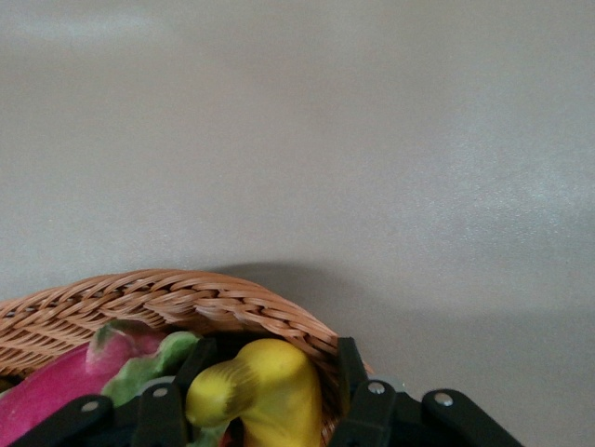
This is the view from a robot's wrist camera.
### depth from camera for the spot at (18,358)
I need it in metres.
0.19 metres.

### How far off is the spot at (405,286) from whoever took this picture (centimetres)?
22 centimetres.

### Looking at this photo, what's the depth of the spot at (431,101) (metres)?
0.22 metres.

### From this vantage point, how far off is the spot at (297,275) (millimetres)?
226 millimetres.

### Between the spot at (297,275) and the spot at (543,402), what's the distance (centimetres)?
16 centimetres.

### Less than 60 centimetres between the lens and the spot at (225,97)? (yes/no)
Yes.

